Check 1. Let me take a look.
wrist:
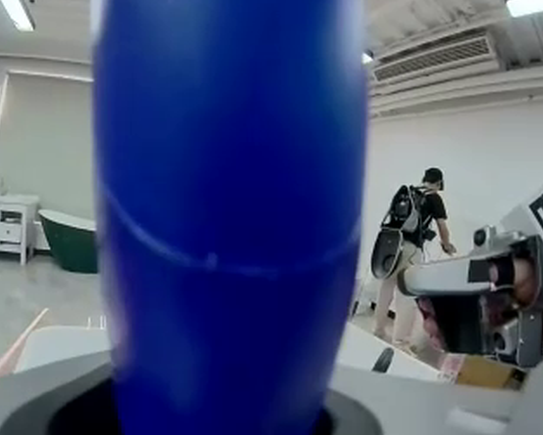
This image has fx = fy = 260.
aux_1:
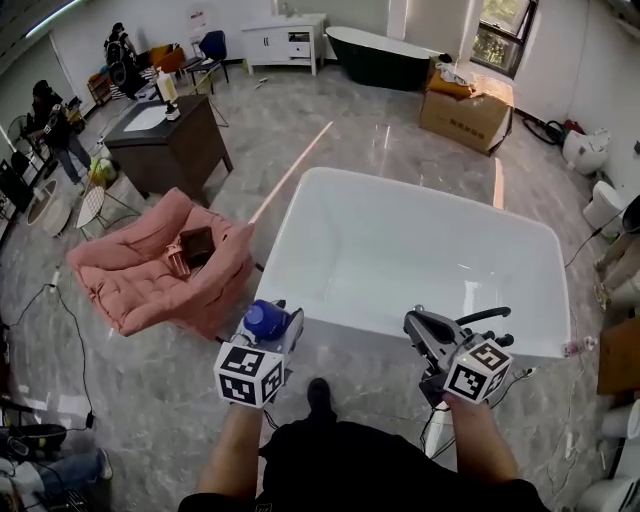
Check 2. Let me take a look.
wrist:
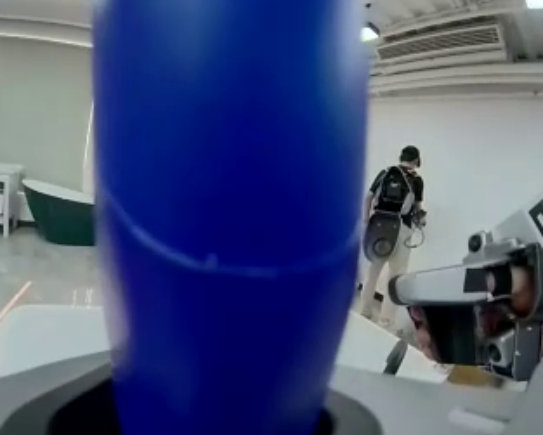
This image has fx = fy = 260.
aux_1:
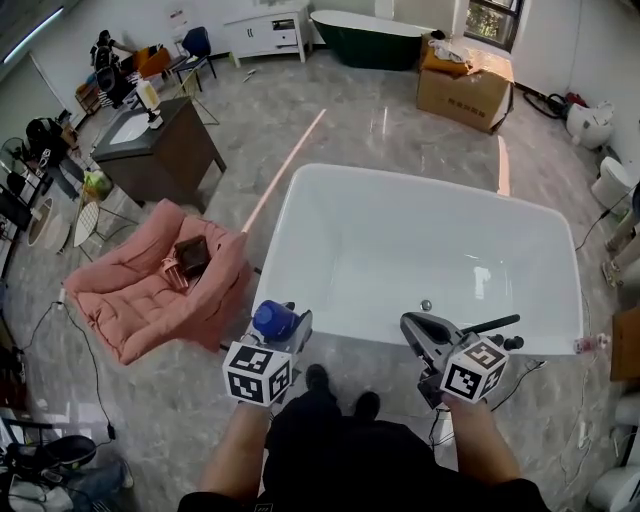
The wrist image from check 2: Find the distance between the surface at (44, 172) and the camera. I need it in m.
Maybe 2.49 meters.
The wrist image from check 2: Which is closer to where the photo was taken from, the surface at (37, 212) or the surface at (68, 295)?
The surface at (68, 295) is nearer.
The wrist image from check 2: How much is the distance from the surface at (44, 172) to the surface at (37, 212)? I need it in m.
It comes to 0.83 meters.
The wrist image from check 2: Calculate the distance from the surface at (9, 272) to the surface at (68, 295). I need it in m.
Approximately 0.65 meters.
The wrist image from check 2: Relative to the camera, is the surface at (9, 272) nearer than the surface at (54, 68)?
Yes
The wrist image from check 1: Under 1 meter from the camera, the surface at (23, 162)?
No
